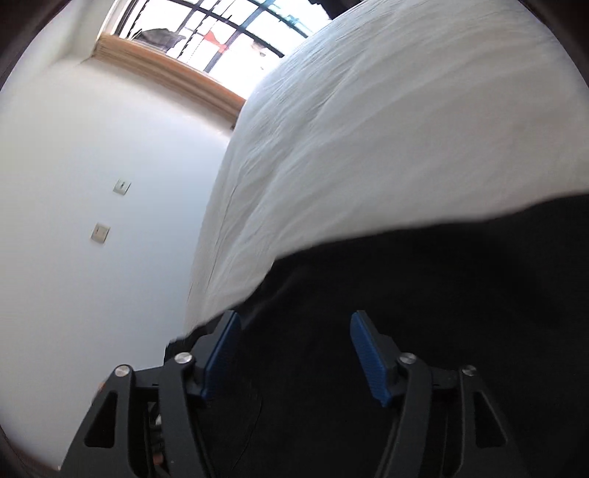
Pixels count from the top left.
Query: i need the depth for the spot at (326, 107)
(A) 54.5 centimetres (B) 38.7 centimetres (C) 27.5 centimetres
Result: (C) 27.5 centimetres
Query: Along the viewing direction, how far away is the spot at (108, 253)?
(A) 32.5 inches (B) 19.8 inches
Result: (A) 32.5 inches
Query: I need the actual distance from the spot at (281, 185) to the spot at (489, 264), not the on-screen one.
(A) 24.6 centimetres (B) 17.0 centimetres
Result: (A) 24.6 centimetres
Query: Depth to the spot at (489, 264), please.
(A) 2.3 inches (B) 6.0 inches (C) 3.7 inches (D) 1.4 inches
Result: (C) 3.7 inches
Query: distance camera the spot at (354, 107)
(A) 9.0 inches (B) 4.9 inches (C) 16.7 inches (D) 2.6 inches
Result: (A) 9.0 inches
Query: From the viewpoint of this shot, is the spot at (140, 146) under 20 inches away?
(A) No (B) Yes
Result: (A) No
